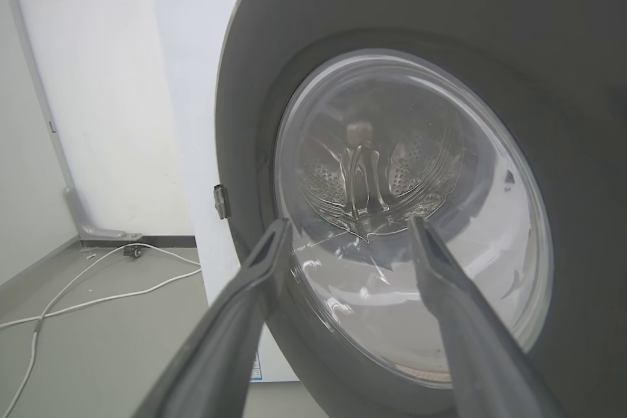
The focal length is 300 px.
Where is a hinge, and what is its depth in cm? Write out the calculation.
Position in the image: (220, 190)
Endpoints: (218, 185), (224, 218)
Size in the image = sqrt((224 - 218)^2 + (218 - 185)^2) = 34 px
Real size: about 4.7 cm
Depth = focal length * real size / size in the image = 300 * 4.7 / 34 = 41.5 cm
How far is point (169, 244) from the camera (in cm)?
112.0
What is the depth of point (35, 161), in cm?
85.2
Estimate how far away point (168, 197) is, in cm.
104.4
